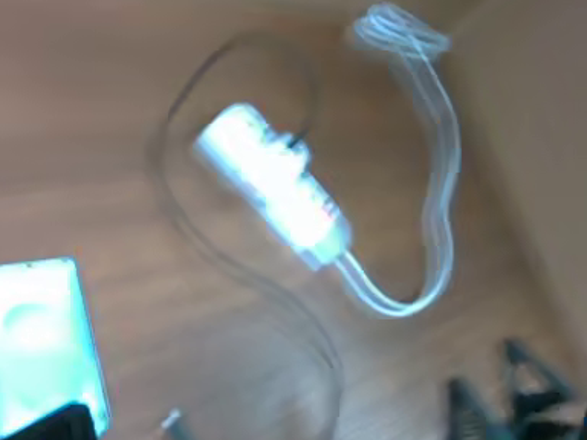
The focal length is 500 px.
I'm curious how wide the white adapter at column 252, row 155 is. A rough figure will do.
9 cm
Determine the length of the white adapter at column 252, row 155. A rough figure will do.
I'd say 21 cm.
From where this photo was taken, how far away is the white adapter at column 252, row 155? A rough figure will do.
The depth is 56 cm.
